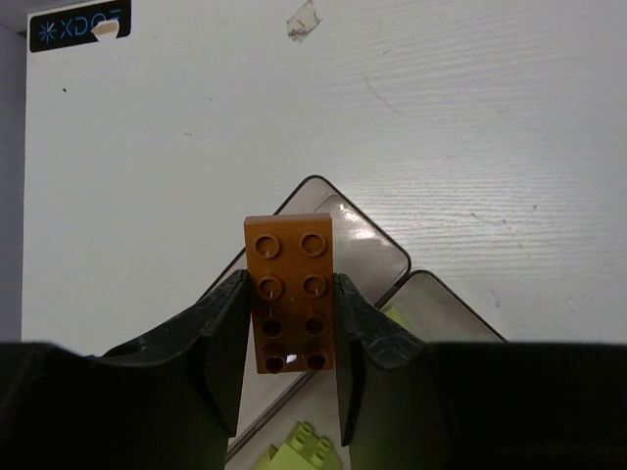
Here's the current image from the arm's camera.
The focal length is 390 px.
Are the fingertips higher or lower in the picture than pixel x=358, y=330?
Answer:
Higher.
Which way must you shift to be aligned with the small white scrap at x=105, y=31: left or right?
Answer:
Left.
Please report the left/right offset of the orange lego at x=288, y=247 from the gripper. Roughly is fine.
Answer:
1 mm to the left.
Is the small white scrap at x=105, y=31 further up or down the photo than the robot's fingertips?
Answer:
Up.
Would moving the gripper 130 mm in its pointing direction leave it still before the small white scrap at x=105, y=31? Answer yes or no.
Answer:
Yes.
